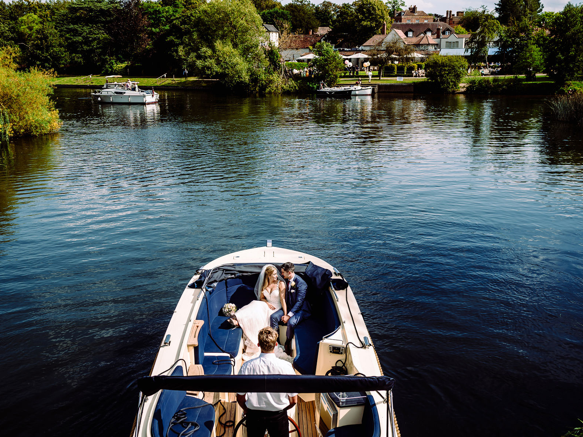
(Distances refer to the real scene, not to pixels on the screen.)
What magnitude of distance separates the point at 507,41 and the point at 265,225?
71751mm

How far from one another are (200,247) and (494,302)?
869cm

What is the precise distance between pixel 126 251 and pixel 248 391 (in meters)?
10.5

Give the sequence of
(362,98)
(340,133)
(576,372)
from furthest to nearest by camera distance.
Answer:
1. (362,98)
2. (340,133)
3. (576,372)

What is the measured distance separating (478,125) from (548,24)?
106 feet

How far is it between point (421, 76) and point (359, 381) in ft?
252

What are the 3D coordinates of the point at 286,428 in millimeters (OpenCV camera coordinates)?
(-66, 2595, 5559)

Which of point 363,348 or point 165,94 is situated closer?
point 363,348

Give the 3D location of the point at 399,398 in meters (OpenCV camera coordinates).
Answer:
(1.93, 3.22, 8.10)

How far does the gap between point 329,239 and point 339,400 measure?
9528 mm

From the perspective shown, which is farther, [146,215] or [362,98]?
[362,98]

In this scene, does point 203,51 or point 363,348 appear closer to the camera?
point 363,348

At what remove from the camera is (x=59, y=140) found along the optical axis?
33266mm

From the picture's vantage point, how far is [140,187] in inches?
836

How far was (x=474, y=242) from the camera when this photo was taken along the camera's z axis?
15.1m

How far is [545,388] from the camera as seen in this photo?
334 inches

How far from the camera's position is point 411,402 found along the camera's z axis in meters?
8.03

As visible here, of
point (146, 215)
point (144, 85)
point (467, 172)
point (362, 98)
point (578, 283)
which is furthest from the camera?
point (144, 85)

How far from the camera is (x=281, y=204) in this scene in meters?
19.0

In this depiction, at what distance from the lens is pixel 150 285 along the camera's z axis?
1207 cm

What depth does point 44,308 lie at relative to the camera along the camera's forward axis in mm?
10978

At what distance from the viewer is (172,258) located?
13.7 meters

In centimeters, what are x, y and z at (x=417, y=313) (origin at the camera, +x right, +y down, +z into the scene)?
(304, 230, 1097)
